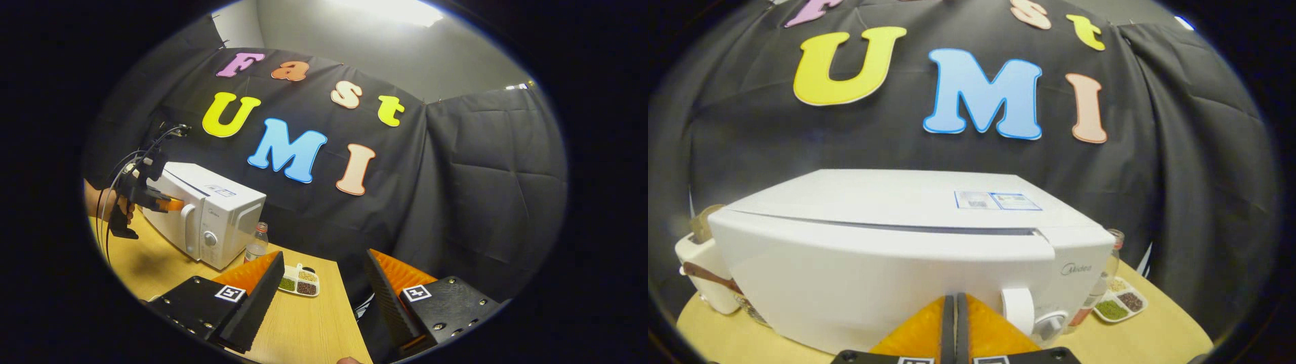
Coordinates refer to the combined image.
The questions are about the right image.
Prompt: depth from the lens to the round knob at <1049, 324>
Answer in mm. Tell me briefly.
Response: 177 millimeters from the camera.

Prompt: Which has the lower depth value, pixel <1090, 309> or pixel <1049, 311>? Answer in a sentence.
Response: Pixel <1049, 311> is closer to the camera.

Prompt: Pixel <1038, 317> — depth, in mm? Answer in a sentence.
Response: It's 179 millimeters away.

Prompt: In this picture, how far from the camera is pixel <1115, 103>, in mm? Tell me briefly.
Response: Roughly 719 millimeters from the viewpoint.

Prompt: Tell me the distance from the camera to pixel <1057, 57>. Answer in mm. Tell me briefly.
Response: Close to 648 millimeters.

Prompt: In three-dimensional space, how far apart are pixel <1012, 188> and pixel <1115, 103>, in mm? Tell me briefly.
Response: Roughly 795 millimeters.

